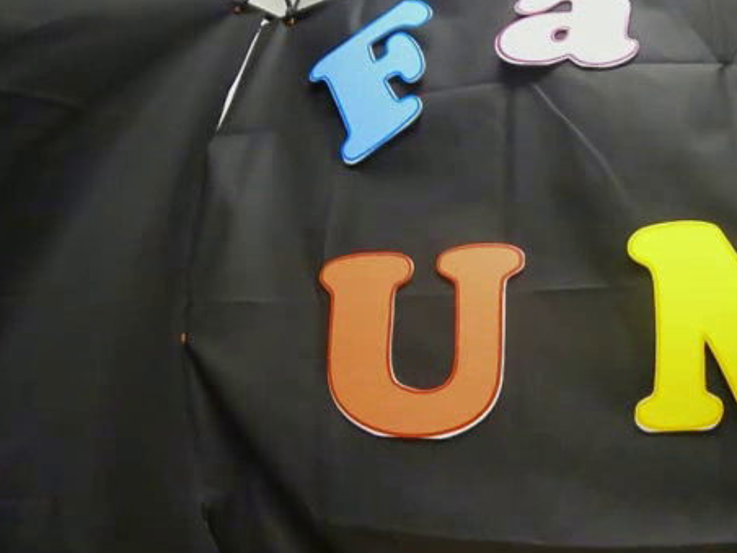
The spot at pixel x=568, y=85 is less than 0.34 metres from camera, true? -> no
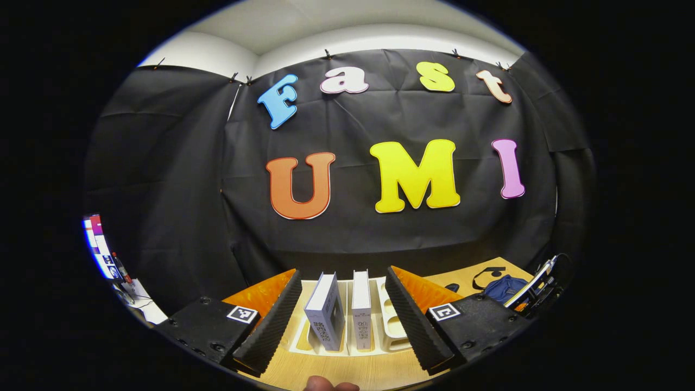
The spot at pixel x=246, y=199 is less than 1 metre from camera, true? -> yes
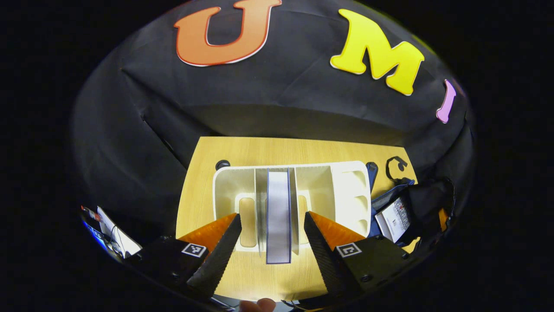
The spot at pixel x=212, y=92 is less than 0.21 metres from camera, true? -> no
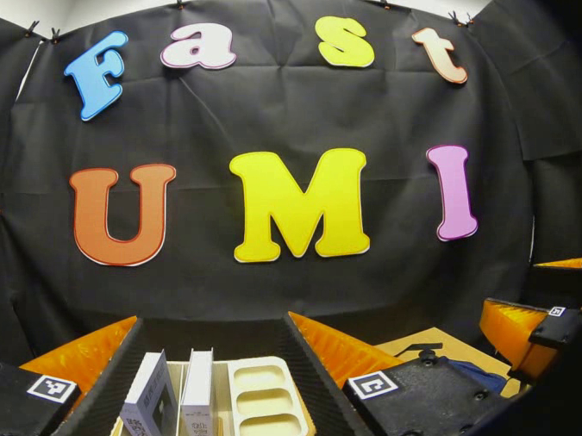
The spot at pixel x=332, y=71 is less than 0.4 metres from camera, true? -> no
